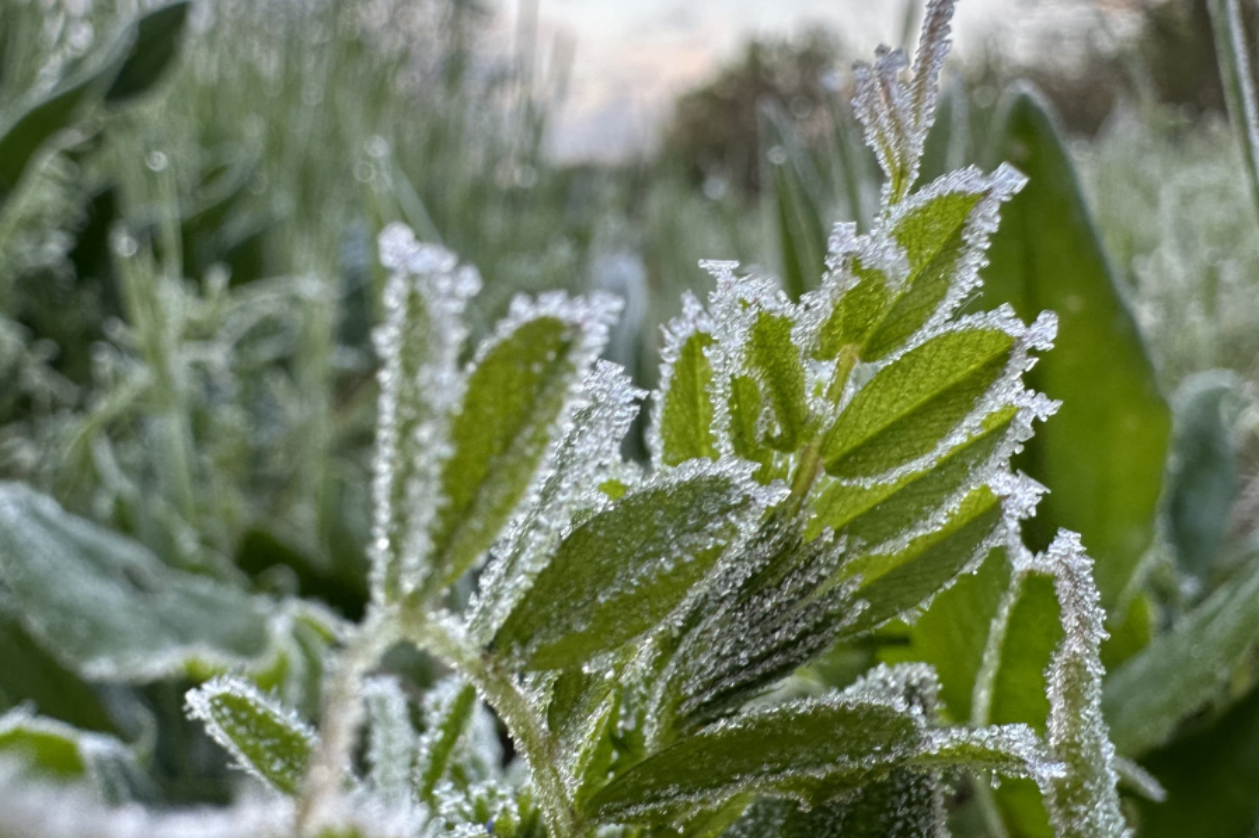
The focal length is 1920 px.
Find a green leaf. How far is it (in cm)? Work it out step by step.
Location: (1078, 356)
Endpoints: (1018, 88), (1119, 603)
Size in pixels = √((1119 - 1018)² + (603 - 88)²) = 525 px
Actual size ≈ 4.9 cm
Distance = focal length · actual size / size in pixels = 1920 · 4.9 / 525 = 17.9 cm
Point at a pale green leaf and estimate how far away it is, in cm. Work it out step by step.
Location: (414, 402)
Endpoints: (397, 594), (425, 244)
Size in pixels = √((425 - 397)² + (594 - 244)²) = 351 px
Actual size ≈ 1.7 cm
Distance = focal length · actual size / size in pixels = 1920 · 1.7 / 351 = 9.3 cm
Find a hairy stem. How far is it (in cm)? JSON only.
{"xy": [522, 737], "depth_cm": 10.4}
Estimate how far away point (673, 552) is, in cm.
10.5
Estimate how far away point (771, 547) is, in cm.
11.8
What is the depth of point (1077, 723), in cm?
11.7
